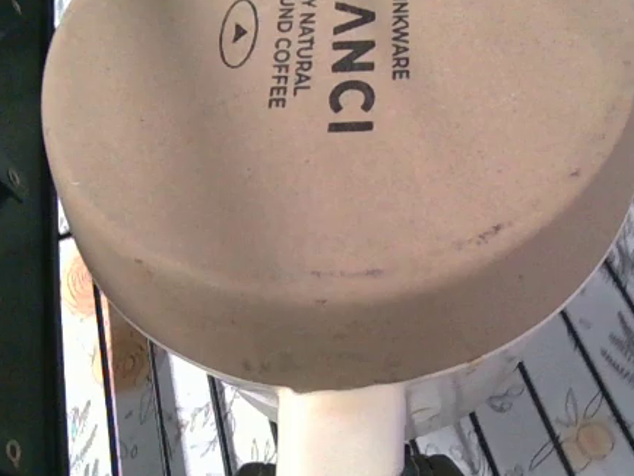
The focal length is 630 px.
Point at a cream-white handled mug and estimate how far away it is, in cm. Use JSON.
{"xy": [344, 100], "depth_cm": 8.7}
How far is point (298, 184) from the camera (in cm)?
8.1
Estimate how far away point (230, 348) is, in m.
0.082
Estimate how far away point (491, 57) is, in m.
0.088
